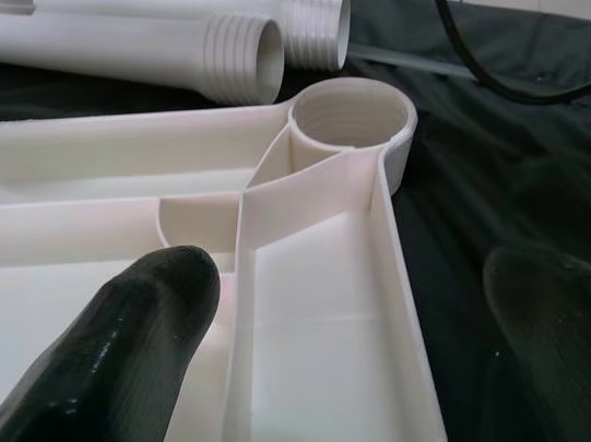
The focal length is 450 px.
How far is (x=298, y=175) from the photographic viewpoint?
21.4 cm

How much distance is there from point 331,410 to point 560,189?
0.18 metres

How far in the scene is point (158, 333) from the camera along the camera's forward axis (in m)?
0.07

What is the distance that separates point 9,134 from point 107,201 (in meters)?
0.10

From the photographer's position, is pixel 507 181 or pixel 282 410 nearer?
pixel 282 410

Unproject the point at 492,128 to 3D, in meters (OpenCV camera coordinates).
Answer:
(0.129, -0.061, 0.289)

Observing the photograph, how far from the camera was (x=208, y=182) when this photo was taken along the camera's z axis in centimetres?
26.5

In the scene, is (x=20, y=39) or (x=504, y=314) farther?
(x=20, y=39)

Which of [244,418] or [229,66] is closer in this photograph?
[244,418]

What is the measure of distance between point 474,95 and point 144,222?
9.44 inches

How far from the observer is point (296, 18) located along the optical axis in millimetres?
304

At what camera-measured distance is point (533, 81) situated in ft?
1.05

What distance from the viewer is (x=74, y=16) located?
0.992ft

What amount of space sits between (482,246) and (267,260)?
110 millimetres

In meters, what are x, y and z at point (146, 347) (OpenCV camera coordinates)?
(-0.022, 0.019, 0.068)

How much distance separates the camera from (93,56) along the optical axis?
0.30m

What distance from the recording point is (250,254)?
219 mm

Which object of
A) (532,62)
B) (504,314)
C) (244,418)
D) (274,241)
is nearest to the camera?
(504,314)

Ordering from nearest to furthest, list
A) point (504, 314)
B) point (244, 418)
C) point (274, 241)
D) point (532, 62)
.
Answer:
point (504, 314) < point (244, 418) < point (274, 241) < point (532, 62)

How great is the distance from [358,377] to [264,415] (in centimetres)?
4.0

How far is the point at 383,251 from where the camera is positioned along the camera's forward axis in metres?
0.21

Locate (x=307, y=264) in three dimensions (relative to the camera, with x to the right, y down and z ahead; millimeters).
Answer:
(6, 22, 219)
